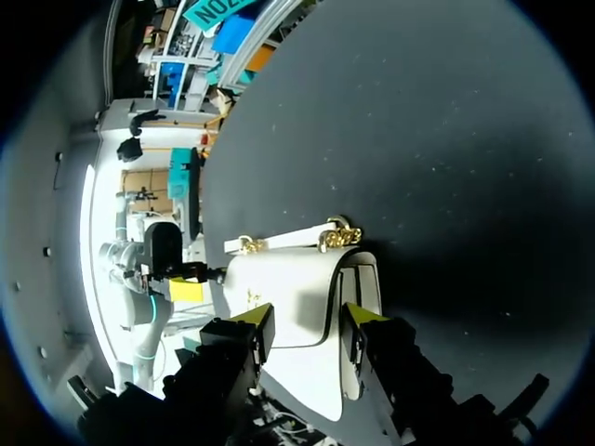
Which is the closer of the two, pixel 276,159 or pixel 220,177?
Pixel 276,159.
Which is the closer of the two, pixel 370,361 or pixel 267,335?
Pixel 370,361.
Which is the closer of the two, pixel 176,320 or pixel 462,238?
Pixel 462,238.
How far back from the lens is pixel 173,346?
Approximately 2.058 metres.
